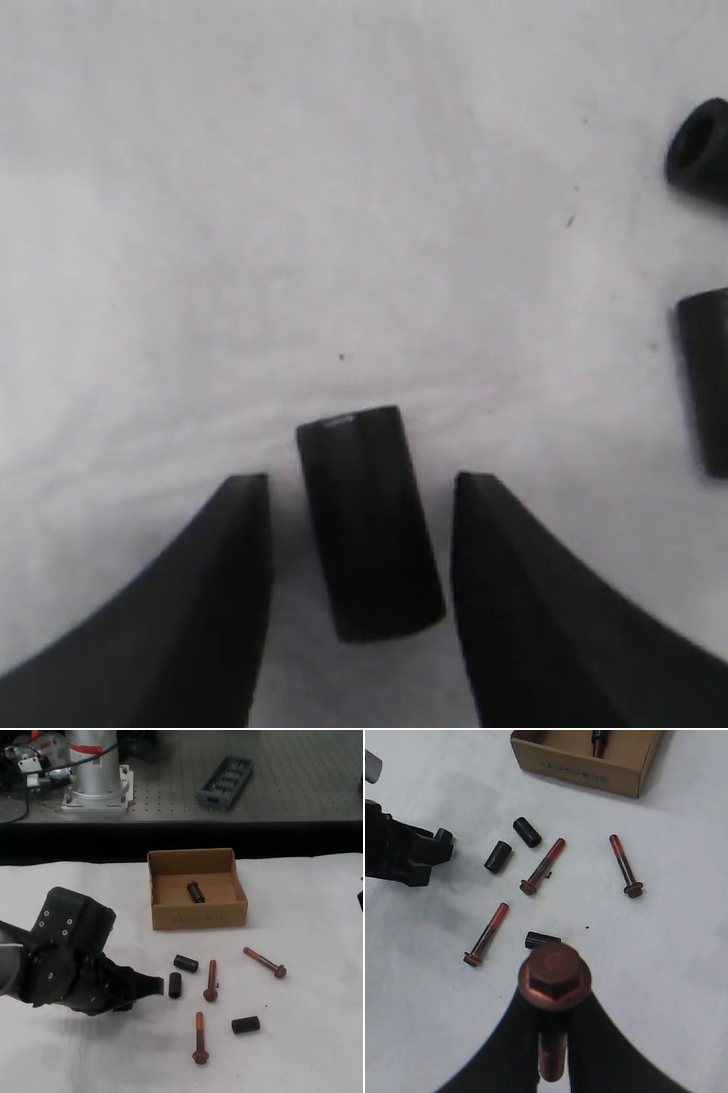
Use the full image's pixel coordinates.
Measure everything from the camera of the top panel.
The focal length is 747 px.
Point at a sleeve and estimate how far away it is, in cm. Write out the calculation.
Position in the image: (370, 546)
Endpoints: (345, 414), (394, 637)
Size in the image = √((394 − 345)² + (637 − 414)²) = 228 px
Real size ≈ 3.2 cm
Distance = focal length × real size ÷ size in the image = 747 × 3.2 ÷ 228 = 10.5 cm
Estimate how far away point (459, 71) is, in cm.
13.6
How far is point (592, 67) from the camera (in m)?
0.14
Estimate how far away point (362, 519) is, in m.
0.11
